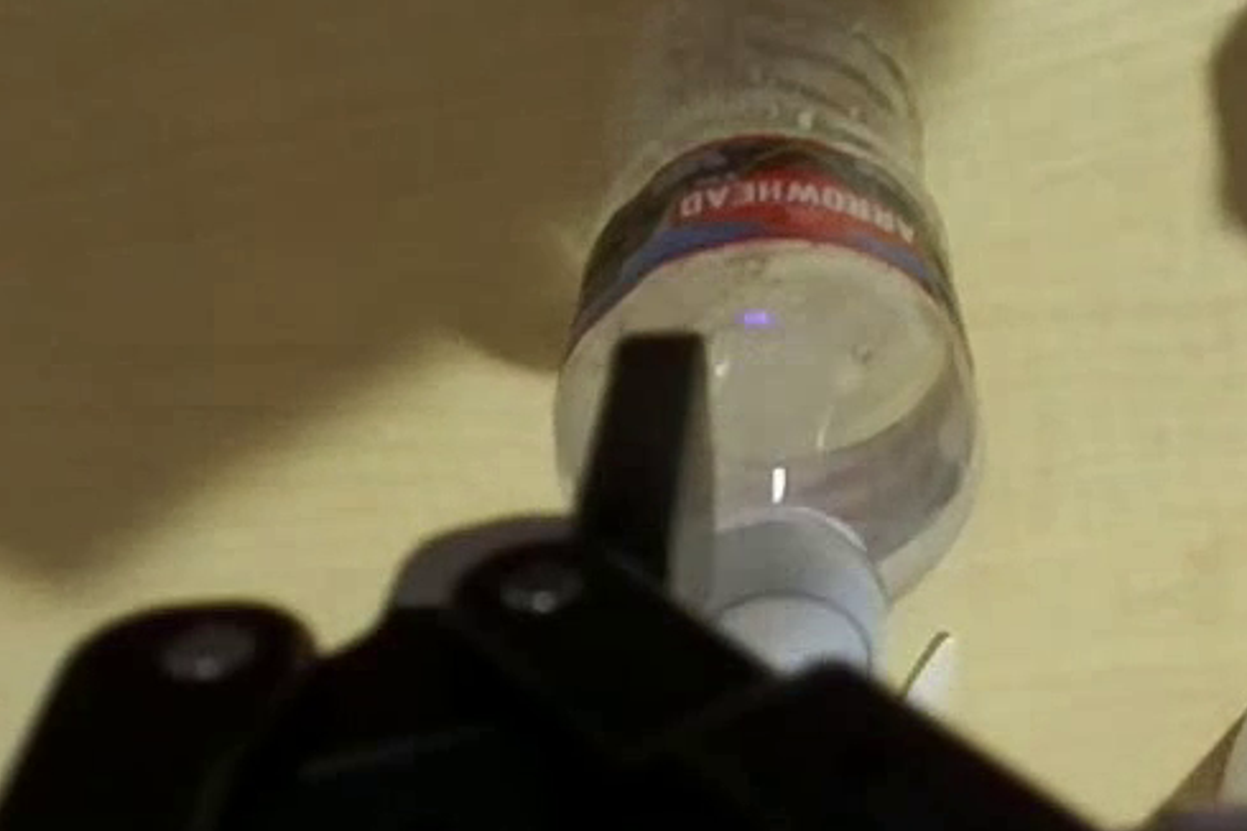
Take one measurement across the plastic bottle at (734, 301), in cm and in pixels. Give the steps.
Actual span ≈ 6.1 cm
Opposite edges: (590, 267), (967, 357)
Span in pixels = √((967 − 590)² + (357 − 267)²) = 388 px
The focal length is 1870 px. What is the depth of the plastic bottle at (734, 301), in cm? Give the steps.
Distance from the camera = focal length × actual span ÷ span in pixels = 1870 × 6.1 ÷ 388 = 29.4 cm
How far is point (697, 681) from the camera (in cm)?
10.5
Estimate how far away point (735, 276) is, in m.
0.276
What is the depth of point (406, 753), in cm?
11.1
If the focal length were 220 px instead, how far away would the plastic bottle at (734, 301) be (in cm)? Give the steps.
Distance from the camera = focal length × actual span ÷ span in pixels = 220 × 6.1 ÷ 388 = 3.5 cm
